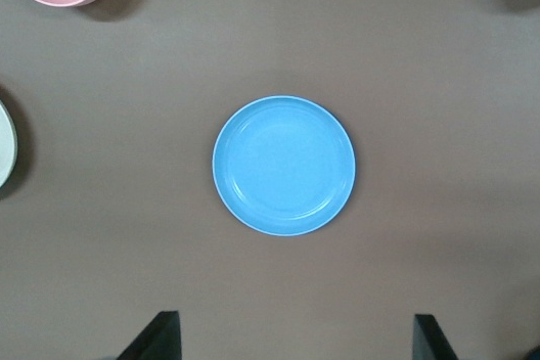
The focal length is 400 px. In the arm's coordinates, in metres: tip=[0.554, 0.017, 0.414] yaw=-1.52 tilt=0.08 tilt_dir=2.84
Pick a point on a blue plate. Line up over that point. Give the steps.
Blue plate: pixel (284, 165)
Spot straight below the gripper: (324, 166)
Gap right in the picture ≈ -0.056 m
Gap up in the picture ≈ 0.003 m
Picture right, in the arm's axes = (cos(yaw), sin(yaw)) = (cos(-1.52), sin(-1.52)) = (0.051, -0.999)
Picture up, in the arm's axes = (-sin(yaw), cos(yaw)) = (0.999, 0.051)
Move = gap right * picture right + gap up * picture up = -0.056 * (0.051, -0.999) + 0.003 * (0.999, 0.051) = (0.000, 0.056) m
Goal = tip + move = (0.554, 0.017) + (0.000, 0.056) = (0.554, 0.073) m
Length of the move = sqrt(0.000^2 + 0.056^2) = 0.056 m
Lined up before moving (within 0.02 m)? 0.056 >= 0.02, so no
